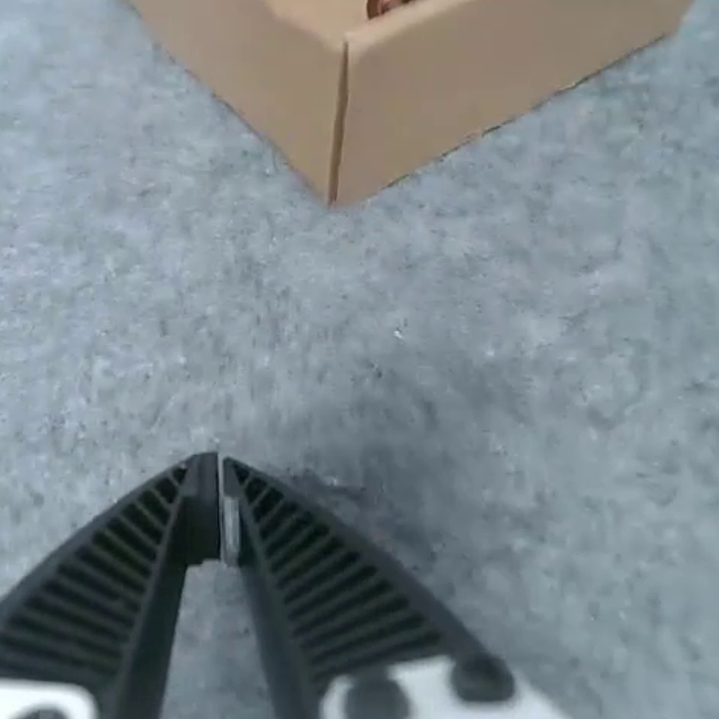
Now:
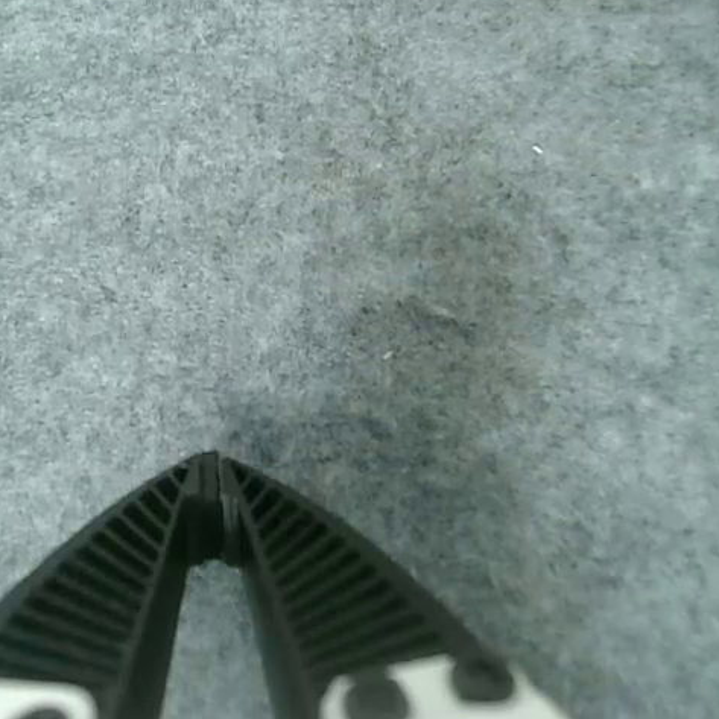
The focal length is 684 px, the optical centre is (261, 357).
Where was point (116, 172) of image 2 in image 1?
[42, 389]
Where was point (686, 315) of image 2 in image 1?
[542, 460]
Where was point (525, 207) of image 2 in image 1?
[394, 382]
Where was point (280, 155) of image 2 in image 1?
[184, 360]
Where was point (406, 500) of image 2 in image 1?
hidden
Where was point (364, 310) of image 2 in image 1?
hidden
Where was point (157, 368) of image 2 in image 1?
hidden
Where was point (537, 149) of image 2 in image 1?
[398, 333]
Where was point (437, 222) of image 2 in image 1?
[321, 403]
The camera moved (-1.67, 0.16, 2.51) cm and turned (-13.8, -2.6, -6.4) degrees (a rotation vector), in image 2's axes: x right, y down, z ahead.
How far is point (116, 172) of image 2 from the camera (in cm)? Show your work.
Match in image 1: (42, 389)
Lens distortion: small
Without the rotation = (42, 389) rotated by (13.8, 2.6, 6.4) degrees = (78, 200)
Parallax in x = 78 - 116 = -38 px
Pixels from centre = 78 - 261 = -183 px
Depth = (focal length * move right - pixels from centre * move ahead) / parallax = (684 * (-1.67) - (-183) * 2.51) / (-38) = (-1142.28 - (-459.33)) / (-38) = -682.95 / (-38) = 18.0 cm
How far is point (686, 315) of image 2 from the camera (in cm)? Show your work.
Match in image 1: (542, 460)
Lens distortion: small
Without the rotation = (542, 460) rotated by (13.8, 2.6, 6.4) degrees = (571, 328)
Parallax in x = 571 - 686 = -115 px
Pixels from centre = 571 - 261 = 310 px
Depth = (focal length * move right - pixels from centre * move ahead) / parallax = (684 * (-1.67) - 310 * 2.51) / (-115) = (-1142.28 - 778.1) / (-115) = -1920.38 / (-115) = 16.7 cm
